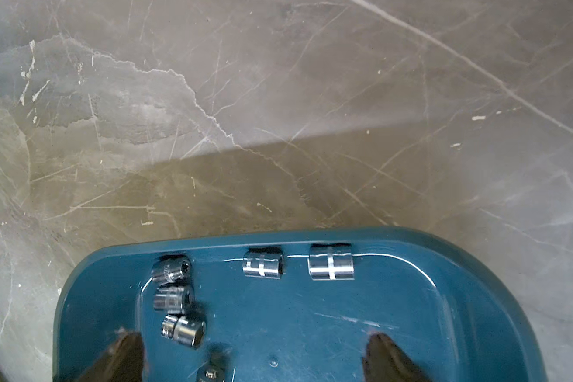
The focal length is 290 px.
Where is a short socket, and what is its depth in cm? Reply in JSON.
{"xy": [185, 330], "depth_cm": 20.9}
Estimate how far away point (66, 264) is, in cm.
28.7
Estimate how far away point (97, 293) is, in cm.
19.2
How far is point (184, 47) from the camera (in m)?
0.234
